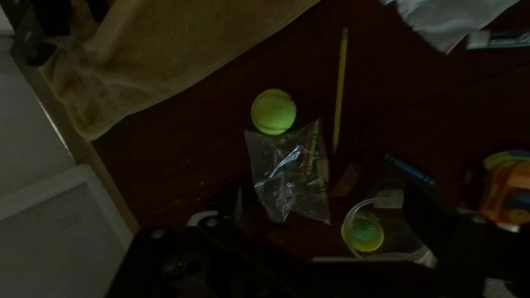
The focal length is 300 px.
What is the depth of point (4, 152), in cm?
158.1
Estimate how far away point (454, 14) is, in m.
0.335
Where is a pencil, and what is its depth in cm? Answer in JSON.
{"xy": [340, 91], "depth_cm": 42.0}
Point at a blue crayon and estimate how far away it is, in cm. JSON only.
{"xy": [410, 169], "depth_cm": 41.5}
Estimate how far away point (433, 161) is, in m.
0.402
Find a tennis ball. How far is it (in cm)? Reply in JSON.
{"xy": [273, 111], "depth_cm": 40.4}
